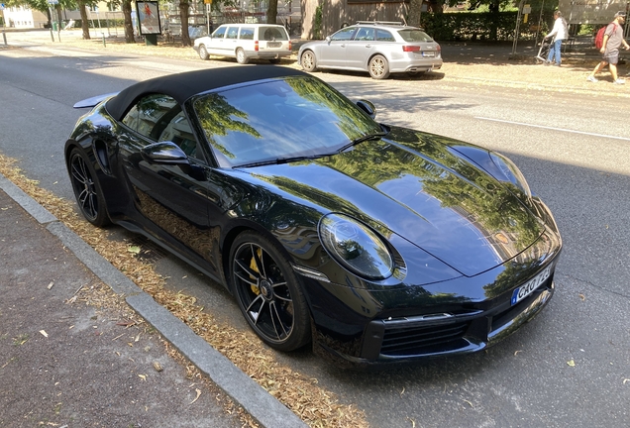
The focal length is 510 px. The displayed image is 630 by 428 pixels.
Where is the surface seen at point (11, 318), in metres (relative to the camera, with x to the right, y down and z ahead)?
(-1.95, 0.67, 3.28)

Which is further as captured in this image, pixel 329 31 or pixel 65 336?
pixel 329 31

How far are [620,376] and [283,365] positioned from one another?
1768 mm

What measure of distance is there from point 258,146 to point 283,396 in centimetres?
156

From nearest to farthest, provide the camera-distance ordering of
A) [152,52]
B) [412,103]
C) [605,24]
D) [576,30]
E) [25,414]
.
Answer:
[25,414]
[412,103]
[605,24]
[576,30]
[152,52]

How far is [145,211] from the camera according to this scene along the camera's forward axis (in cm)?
381

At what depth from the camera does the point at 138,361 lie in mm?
2844

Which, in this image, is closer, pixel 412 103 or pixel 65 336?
pixel 65 336

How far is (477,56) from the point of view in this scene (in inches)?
856

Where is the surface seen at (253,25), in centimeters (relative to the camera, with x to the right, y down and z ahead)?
(-250, -763, 2059)

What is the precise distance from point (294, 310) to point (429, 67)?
45.2ft

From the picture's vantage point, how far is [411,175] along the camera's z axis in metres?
3.14

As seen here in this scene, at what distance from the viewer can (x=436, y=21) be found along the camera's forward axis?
3291 centimetres

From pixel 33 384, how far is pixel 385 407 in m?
1.84

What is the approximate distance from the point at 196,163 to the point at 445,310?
1.76m

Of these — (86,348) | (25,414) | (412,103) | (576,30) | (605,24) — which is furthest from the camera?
(576,30)

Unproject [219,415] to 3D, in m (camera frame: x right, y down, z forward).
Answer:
(-0.46, 0.96, 2.43)

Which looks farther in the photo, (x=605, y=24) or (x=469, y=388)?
(x=605, y=24)

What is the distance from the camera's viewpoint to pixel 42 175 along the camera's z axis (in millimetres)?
6250

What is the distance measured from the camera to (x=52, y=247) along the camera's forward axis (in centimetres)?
425

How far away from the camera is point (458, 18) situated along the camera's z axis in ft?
106

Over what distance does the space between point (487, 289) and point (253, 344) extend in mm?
1371

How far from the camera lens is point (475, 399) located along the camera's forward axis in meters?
2.52
